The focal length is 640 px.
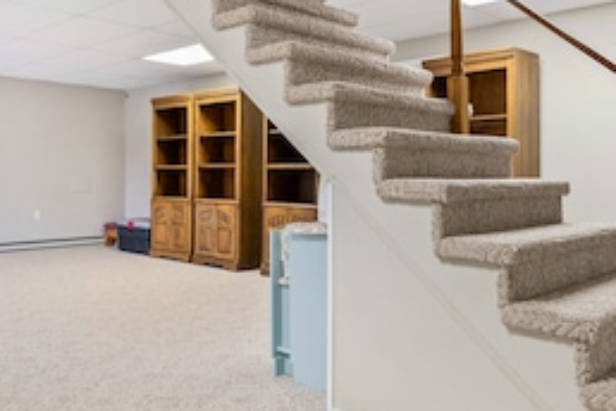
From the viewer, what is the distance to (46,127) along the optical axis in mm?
8452

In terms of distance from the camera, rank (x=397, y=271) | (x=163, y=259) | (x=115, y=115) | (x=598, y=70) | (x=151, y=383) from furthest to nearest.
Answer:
1. (x=115, y=115)
2. (x=163, y=259)
3. (x=598, y=70)
4. (x=151, y=383)
5. (x=397, y=271)

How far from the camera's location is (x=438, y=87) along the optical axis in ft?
18.2

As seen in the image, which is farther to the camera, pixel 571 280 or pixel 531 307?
pixel 571 280

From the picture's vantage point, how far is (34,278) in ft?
20.7

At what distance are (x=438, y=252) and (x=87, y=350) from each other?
2445mm

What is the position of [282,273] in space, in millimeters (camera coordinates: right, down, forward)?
(-120, 348, 3208)

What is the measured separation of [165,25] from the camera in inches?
210

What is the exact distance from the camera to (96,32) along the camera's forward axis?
557cm

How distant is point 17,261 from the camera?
7.45 m

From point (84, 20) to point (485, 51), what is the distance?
10.3 ft

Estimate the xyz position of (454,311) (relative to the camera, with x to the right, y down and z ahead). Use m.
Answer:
(0.49, 0.35, 2.08)

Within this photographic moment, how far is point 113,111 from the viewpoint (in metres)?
9.08

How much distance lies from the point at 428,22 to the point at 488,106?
0.88 m

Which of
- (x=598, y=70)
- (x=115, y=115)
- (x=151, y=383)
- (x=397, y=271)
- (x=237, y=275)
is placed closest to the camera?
(x=397, y=271)

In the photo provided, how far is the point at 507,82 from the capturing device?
4.79m

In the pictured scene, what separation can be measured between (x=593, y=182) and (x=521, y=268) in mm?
2954

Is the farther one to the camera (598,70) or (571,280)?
(598,70)

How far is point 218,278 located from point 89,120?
3747mm

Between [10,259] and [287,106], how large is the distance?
20.2ft

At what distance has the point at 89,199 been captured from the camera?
29.4 ft

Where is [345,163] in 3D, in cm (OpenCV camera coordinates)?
(14, -15, 240)

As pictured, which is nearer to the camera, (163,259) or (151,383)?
(151,383)
